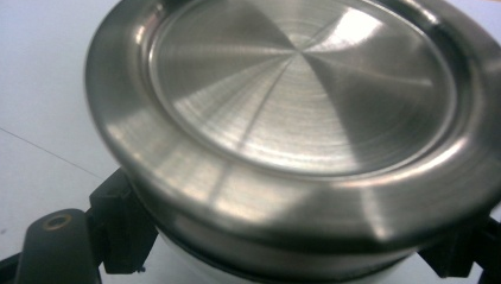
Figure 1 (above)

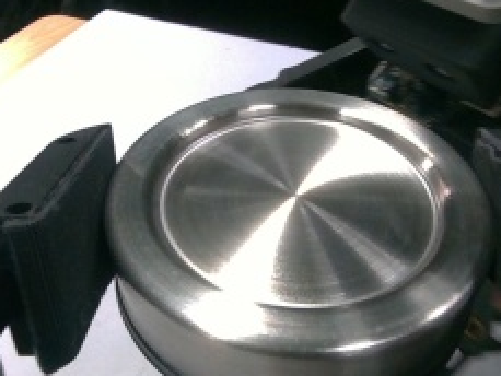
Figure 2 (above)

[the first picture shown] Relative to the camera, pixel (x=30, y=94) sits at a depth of 20.3 centimeters.
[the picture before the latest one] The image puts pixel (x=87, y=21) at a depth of 26.0 centimeters.
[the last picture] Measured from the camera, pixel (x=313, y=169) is 10.2 centimeters away.
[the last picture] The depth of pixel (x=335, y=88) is 16.9 centimeters.
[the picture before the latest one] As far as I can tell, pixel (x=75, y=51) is 23.2 centimeters from the camera.
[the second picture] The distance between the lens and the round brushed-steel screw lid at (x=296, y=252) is 8.7 centimeters.
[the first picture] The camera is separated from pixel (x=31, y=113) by 19.1 centimeters.
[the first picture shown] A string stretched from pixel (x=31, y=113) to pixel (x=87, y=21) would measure 12.2 centimeters.
